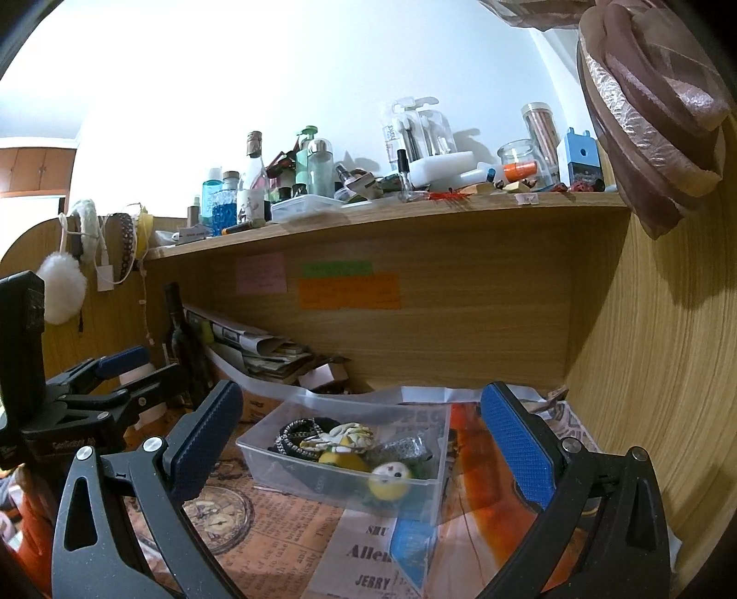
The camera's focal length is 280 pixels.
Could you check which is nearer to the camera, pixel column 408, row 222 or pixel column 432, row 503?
pixel column 432, row 503
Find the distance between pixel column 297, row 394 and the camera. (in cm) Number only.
45.4
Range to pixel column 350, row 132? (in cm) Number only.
49.6
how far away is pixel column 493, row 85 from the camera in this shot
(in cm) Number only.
38.5
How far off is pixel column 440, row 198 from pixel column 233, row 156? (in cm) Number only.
59.2
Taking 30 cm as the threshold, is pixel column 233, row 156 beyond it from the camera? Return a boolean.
True
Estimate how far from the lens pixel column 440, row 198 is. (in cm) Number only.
25.6
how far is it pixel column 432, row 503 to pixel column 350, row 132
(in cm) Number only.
61.9
